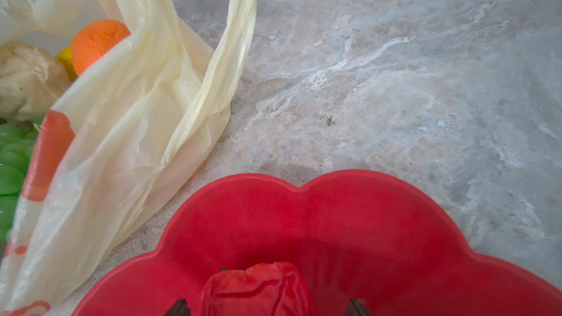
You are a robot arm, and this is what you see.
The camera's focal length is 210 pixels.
### What's the move from fingertips to the orange located at x=106, y=32, per gripper axis?
Using the gripper's own axes, the move from the fingertips to the orange located at x=106, y=32 is 142 millimeters to the left, 118 millimeters up and 159 millimeters forward.

